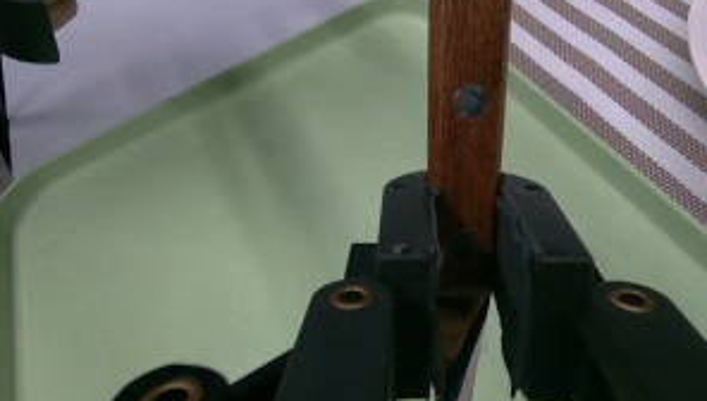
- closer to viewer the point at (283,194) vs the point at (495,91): The point at (495,91).
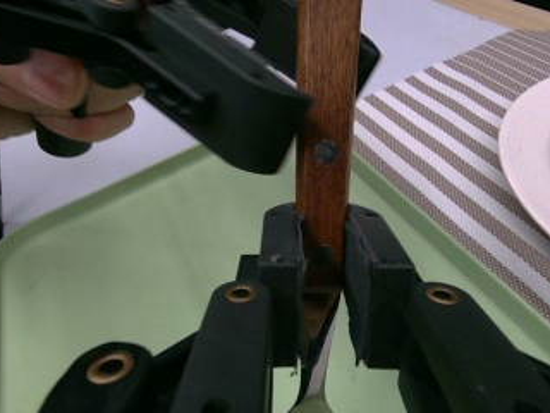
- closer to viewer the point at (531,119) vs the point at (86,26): The point at (86,26).
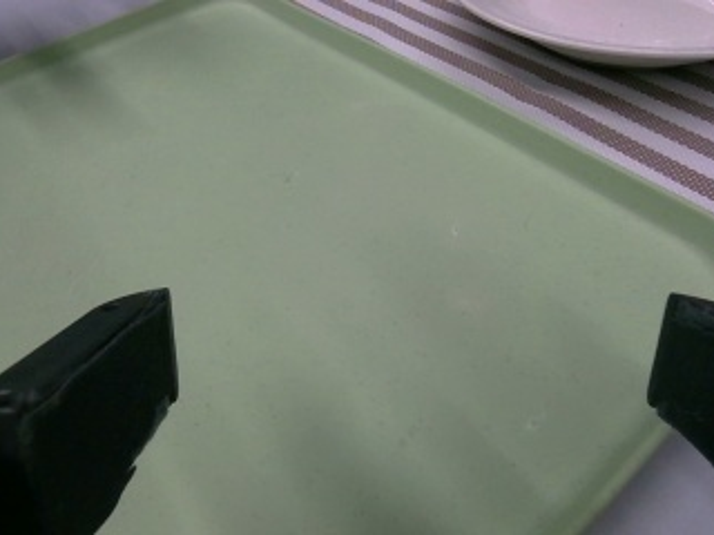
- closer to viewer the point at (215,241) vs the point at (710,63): The point at (215,241).
